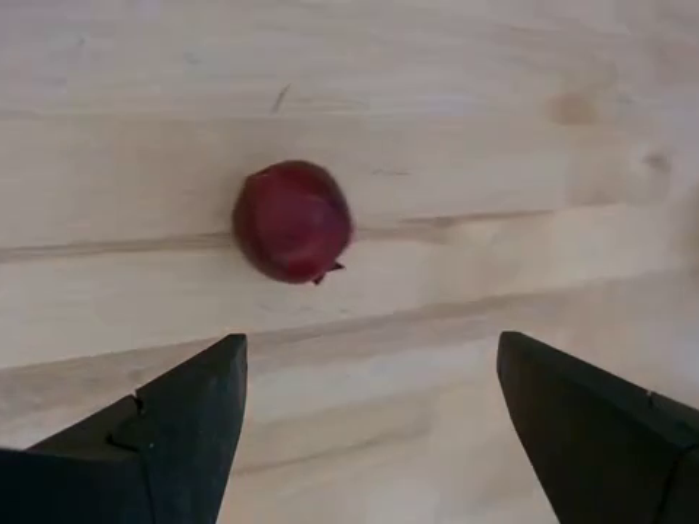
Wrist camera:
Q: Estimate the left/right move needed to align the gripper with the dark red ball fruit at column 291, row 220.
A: Left 0.9 inches
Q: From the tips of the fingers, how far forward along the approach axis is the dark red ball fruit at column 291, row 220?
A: 2.9 inches
